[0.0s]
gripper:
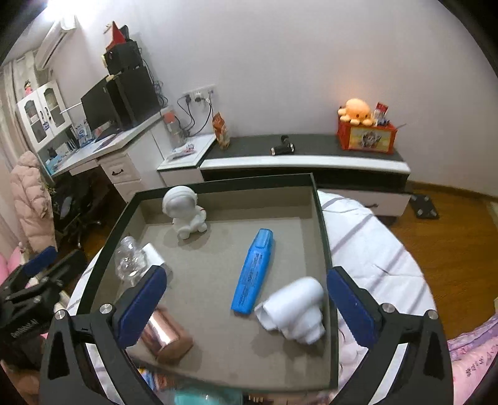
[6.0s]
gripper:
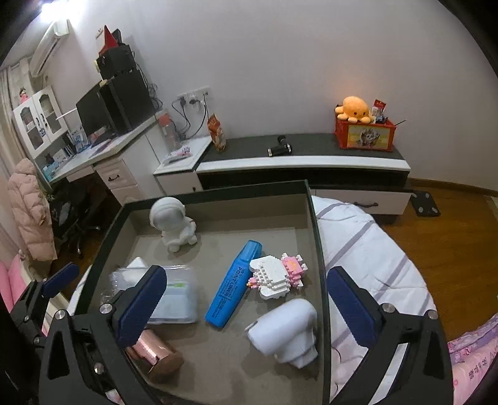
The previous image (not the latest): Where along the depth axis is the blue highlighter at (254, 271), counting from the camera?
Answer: 0.198m
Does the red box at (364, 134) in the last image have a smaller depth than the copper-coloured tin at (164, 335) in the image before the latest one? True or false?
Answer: false
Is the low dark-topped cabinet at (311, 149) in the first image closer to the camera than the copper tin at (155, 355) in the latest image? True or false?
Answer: false
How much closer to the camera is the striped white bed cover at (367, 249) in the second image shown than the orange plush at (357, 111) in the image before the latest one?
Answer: 0.552m
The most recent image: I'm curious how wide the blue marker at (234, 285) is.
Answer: 0.026m
